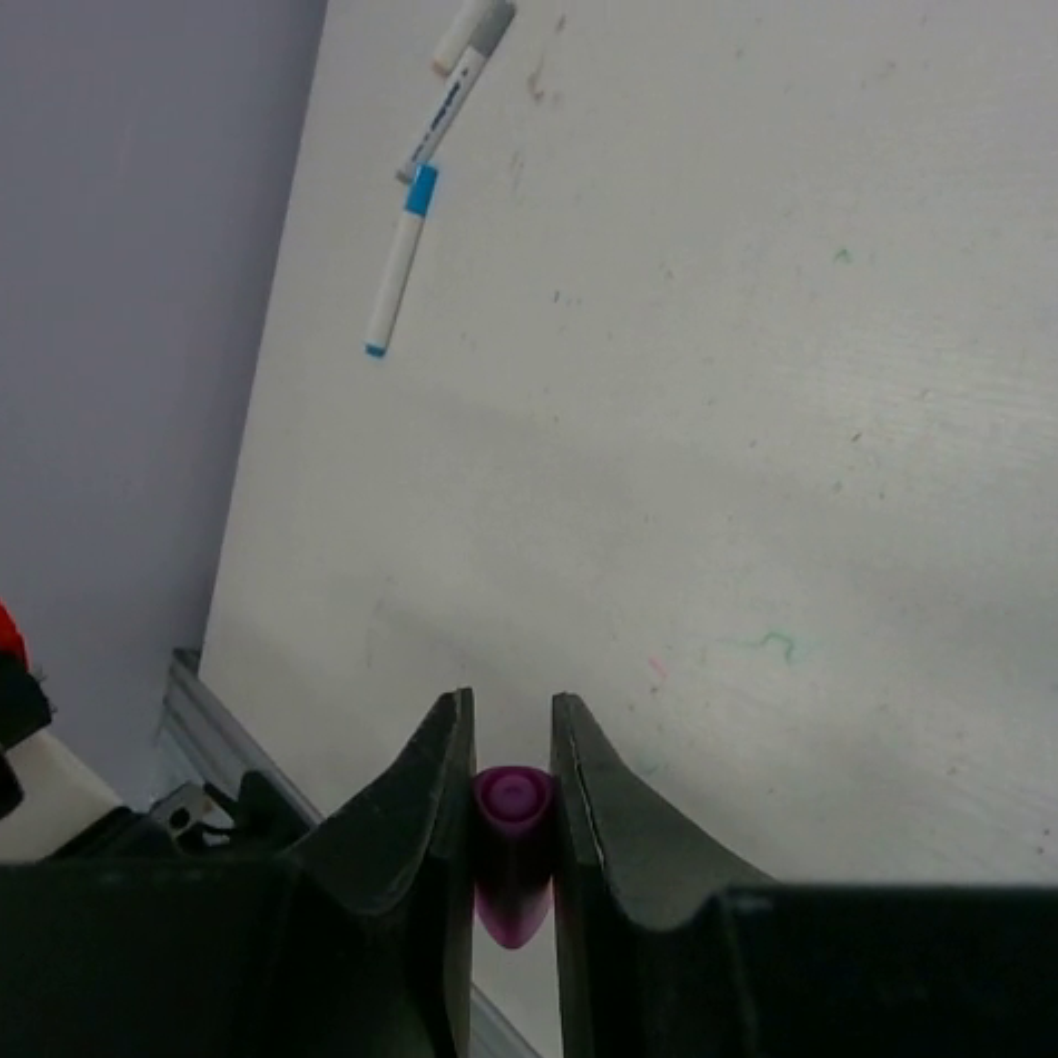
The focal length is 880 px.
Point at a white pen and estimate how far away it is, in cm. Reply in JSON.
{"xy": [419, 199], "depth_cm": 54.0}
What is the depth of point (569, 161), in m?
0.444
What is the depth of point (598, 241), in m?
0.423
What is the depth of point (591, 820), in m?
0.086
